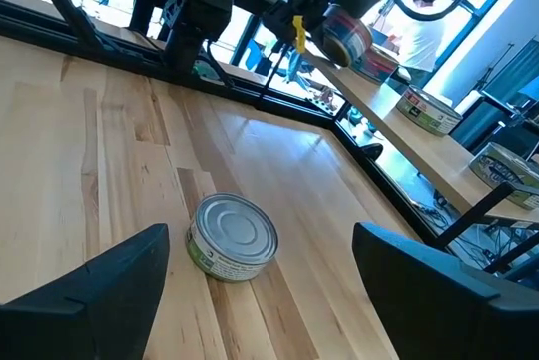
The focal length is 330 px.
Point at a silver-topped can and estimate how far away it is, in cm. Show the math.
Position in the image: (233, 238)
Opposite edges: (191, 222), (274, 255)
Span in pixels = sqrt((274 - 191)**2 + (255 - 222)**2) = 89 px
Real span ~ 8.0 cm
Distance from the camera = focal length * real span / span in pixels = 330 * 8.0 / 89 = 29.7 cm
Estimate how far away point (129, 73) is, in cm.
51.5
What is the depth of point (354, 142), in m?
0.675
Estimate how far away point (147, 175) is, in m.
0.354
